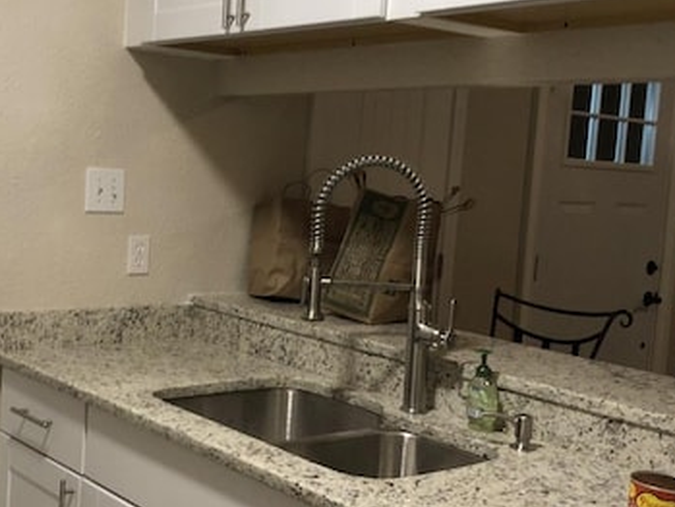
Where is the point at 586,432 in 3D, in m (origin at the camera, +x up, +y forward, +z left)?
(-0.33, 1.85, -0.46)

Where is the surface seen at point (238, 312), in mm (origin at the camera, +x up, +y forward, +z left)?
(-160, 2641, 268)

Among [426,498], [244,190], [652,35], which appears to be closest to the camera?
[426,498]

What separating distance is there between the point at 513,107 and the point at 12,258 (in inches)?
85.8

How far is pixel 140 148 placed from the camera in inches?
103

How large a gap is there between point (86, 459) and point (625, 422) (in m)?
1.11

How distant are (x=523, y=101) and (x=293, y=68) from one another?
64.9 inches

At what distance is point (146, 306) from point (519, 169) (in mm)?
1833

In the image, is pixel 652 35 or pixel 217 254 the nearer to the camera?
pixel 652 35

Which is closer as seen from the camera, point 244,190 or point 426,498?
point 426,498

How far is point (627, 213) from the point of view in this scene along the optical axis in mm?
4464

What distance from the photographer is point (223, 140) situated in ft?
9.16

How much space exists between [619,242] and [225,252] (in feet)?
7.37

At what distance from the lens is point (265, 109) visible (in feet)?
9.43

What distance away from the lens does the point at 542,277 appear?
4111 mm

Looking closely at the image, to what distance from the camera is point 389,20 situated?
188cm

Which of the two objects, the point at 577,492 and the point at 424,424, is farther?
the point at 424,424

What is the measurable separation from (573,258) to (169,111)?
2.17m

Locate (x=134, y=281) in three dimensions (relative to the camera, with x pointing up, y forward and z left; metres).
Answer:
(-0.08, 2.66, 0.56)

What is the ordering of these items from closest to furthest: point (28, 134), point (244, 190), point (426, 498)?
1. point (426, 498)
2. point (28, 134)
3. point (244, 190)

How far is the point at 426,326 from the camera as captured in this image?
2035mm

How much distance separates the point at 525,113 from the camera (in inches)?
155

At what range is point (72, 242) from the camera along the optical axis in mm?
2533
